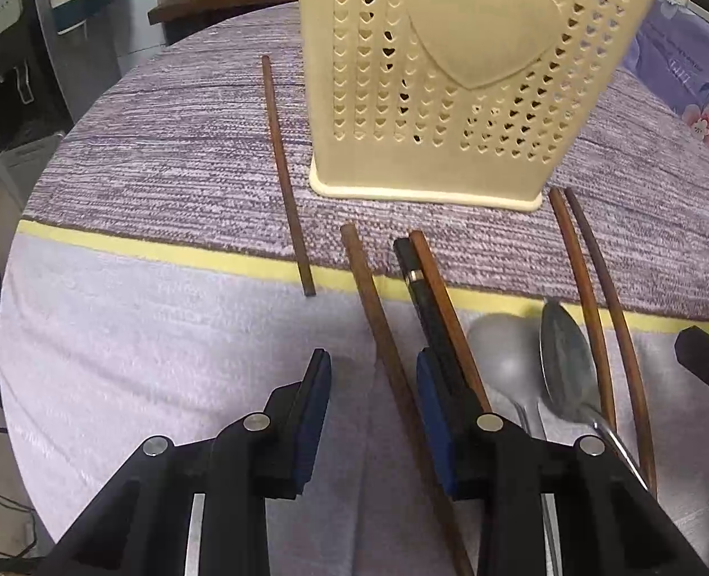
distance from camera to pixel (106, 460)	10.3 centimetres.
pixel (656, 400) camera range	11.7 centimetres.
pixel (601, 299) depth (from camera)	14.6 centimetres.
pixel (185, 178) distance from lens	17.9 centimetres.
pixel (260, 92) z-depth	22.7 centimetres.
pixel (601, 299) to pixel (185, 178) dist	24.2 centimetres.
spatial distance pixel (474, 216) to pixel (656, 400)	14.2 centimetres.
